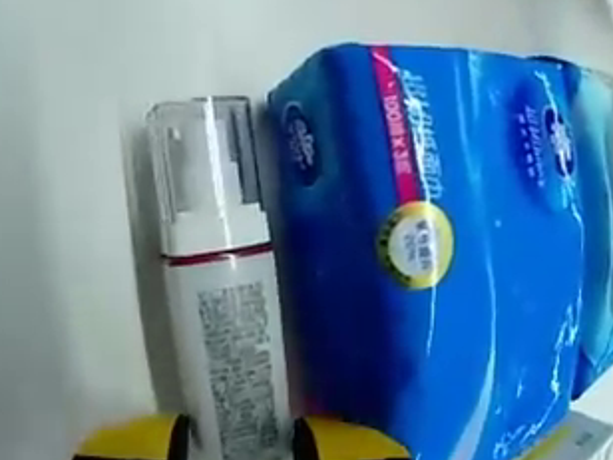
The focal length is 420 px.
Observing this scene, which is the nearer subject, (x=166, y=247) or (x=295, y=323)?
(x=166, y=247)

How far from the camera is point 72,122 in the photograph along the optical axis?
0.112 metres

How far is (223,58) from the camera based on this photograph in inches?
5.13

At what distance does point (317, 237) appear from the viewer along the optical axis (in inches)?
4.33

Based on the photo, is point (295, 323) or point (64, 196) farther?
point (295, 323)

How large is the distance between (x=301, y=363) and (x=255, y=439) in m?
0.039

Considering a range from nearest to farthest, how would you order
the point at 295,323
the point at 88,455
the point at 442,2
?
the point at 88,455, the point at 295,323, the point at 442,2

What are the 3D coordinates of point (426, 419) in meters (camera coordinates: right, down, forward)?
(0.032, 0.047, 0.096)

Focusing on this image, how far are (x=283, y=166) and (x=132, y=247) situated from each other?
0.053m

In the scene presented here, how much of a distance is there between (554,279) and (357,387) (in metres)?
0.068

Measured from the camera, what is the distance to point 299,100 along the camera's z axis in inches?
4.13

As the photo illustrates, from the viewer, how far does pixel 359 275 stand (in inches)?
3.83

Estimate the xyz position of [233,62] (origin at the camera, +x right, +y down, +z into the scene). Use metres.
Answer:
(-0.023, -0.056, 0.132)

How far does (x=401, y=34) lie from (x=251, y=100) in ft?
0.241

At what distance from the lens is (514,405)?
0.364 ft

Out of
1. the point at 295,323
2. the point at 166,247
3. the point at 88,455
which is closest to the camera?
the point at 88,455

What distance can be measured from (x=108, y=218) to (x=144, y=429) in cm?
6.4

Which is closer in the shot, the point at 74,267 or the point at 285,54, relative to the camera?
the point at 74,267

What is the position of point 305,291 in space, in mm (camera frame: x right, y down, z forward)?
(0, 18, 123)

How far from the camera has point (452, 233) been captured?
9.3 cm

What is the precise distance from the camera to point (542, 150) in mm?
107

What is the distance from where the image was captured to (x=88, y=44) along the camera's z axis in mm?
112

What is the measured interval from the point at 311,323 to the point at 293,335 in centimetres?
2.1
